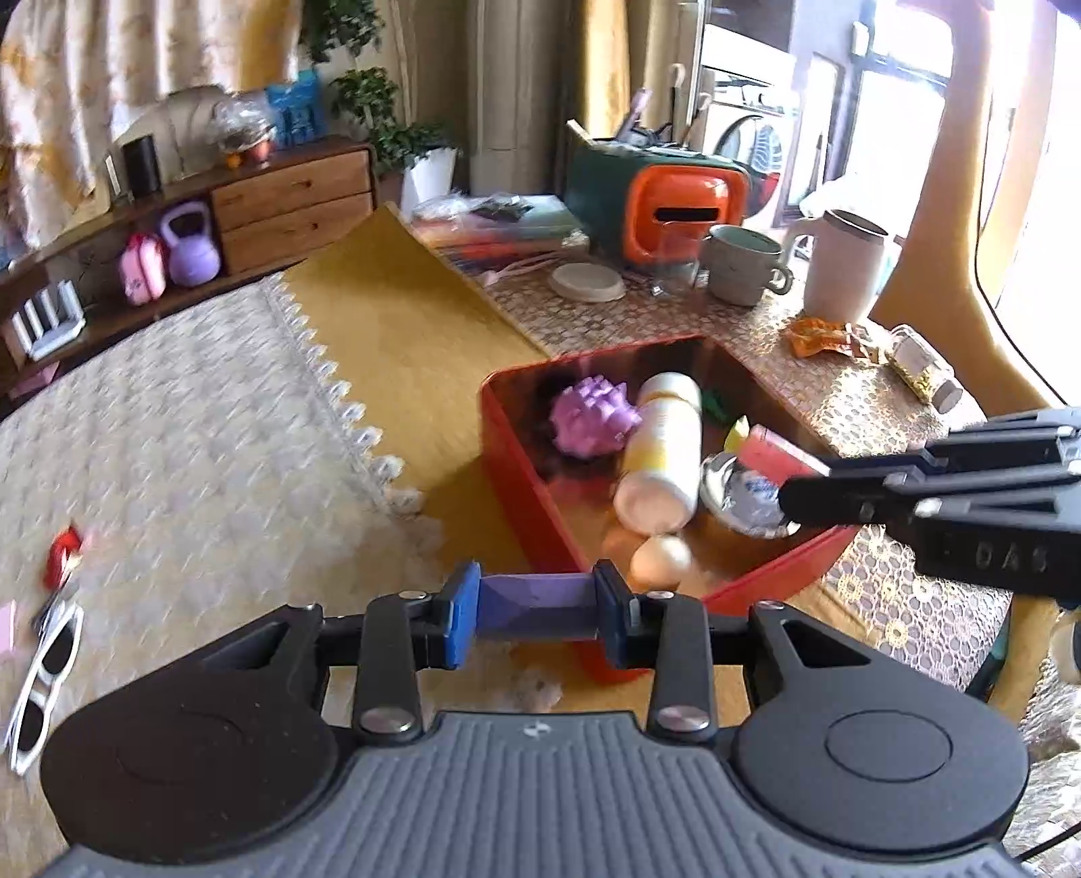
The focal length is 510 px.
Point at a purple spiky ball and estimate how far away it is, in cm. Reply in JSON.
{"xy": [591, 421], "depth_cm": 30.2}
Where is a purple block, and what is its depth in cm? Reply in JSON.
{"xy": [536, 604], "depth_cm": 12.4}
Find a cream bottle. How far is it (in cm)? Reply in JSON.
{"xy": [659, 458], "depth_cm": 27.6}
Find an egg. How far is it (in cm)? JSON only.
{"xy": [659, 558], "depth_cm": 25.5}
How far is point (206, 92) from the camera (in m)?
1.117
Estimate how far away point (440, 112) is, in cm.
149.1
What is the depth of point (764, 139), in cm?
172.2
